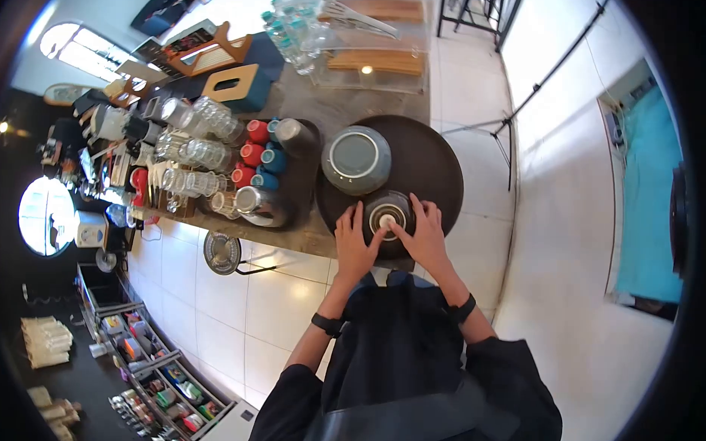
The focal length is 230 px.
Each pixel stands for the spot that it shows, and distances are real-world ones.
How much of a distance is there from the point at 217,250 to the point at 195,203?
0.638 meters

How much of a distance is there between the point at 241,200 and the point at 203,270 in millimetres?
1801

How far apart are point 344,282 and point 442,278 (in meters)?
0.189

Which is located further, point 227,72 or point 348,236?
point 227,72

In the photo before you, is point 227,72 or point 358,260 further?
point 227,72

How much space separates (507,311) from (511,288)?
0.146 m

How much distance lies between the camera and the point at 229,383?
5.191 feet

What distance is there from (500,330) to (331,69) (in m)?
1.527

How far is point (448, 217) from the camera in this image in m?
0.482

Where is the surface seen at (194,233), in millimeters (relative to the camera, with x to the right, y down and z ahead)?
(-1432, 119, 1744)

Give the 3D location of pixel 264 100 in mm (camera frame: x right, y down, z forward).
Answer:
(-268, -375, 613)

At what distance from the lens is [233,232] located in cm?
58.8

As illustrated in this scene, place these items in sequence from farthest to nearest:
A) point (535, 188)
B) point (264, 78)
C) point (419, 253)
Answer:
1. point (535, 188)
2. point (264, 78)
3. point (419, 253)

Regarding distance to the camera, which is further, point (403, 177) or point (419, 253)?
point (403, 177)

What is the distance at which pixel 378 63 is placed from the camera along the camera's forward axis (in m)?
0.550

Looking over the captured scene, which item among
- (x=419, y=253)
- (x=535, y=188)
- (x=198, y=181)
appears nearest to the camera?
(x=419, y=253)

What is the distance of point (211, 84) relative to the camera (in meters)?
0.540

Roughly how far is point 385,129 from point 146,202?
93.2 cm

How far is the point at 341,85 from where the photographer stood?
57.1 centimetres

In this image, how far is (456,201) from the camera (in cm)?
48.2

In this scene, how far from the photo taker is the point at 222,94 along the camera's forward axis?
52.5cm

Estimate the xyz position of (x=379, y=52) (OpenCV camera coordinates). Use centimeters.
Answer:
(8.7, -49.9, 55.4)

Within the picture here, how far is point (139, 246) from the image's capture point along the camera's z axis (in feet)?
6.315
